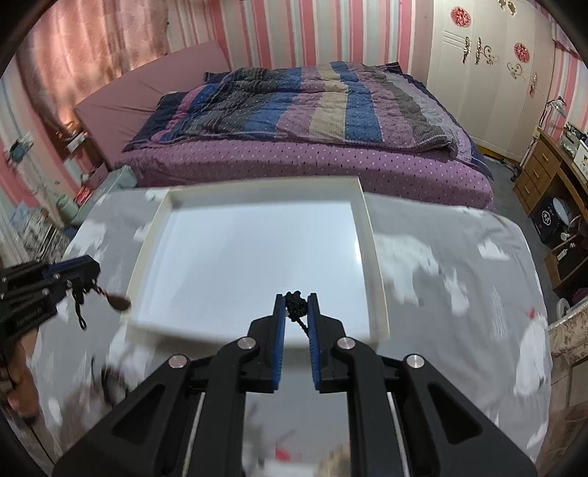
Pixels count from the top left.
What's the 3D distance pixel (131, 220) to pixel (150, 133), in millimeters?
approximately 1201 mm
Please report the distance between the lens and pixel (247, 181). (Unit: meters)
approximately 0.343 m
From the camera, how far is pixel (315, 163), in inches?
approximately 35.6 in
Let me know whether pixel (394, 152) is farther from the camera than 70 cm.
yes
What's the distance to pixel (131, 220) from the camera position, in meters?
approximately 0.368 m
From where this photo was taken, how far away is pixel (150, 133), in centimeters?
approximately 114.8 cm
